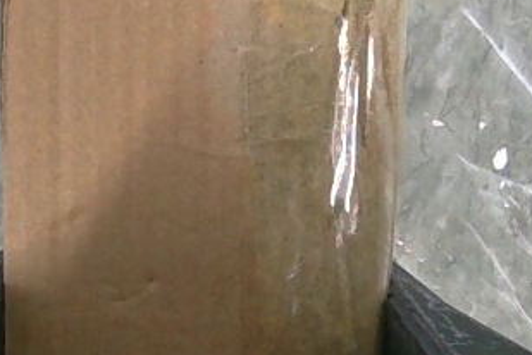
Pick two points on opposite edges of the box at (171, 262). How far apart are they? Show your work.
Actual span ≈ 6.2 cm
Opposite edges: (6, 262), (389, 262)
Span in pixels = 389 - 6 = 383 px
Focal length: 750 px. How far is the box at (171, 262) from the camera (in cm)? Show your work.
Depth = focal length * actual span / span in pixels = 750 * 6.2 / 383 = 12.1 cm
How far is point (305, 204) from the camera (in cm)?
11.5
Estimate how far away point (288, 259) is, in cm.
11.5
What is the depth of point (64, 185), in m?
0.115
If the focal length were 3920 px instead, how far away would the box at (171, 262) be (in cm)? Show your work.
Depth = focal length * actual span / span in pixels = 3920 * 6.2 / 383 = 63.5 cm
